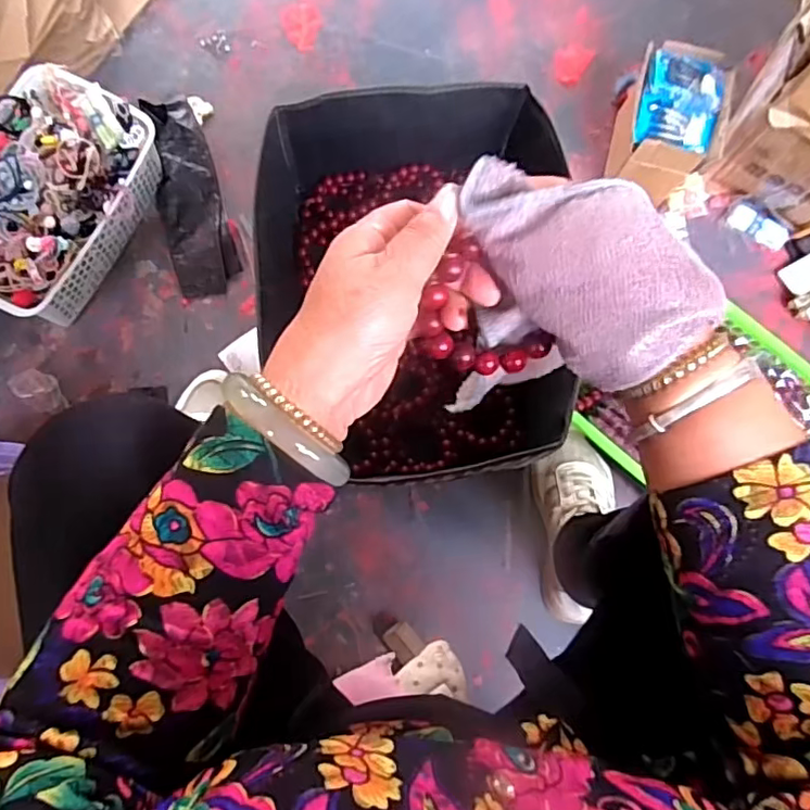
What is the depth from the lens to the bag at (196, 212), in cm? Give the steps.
Edge pixels: (163, 103), (215, 296)
Real size across the line of sight: about 26.9 cm
Size in the image = sqrt((215 - 163)^2 + (296 - 103)^2) = 200 px
Focal length: about 620 px
Depth = focal length * real size / size in the image = 620 * 26.9 / 200 = 83.4 cm
